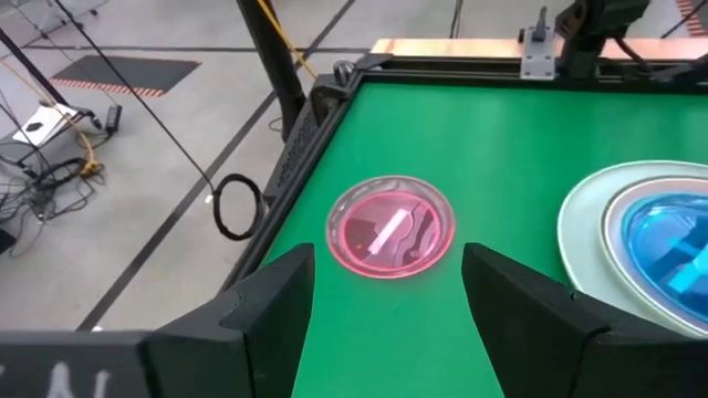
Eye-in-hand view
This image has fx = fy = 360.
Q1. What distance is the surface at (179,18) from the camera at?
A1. 149.1 inches.

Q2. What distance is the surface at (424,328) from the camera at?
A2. 14.3 inches.

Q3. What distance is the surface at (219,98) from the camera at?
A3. 100.3 inches.

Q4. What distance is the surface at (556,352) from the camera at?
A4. 2.5 inches.

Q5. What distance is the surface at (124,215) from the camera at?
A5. 75.4 inches.

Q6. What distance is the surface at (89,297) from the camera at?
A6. 62.5 inches.

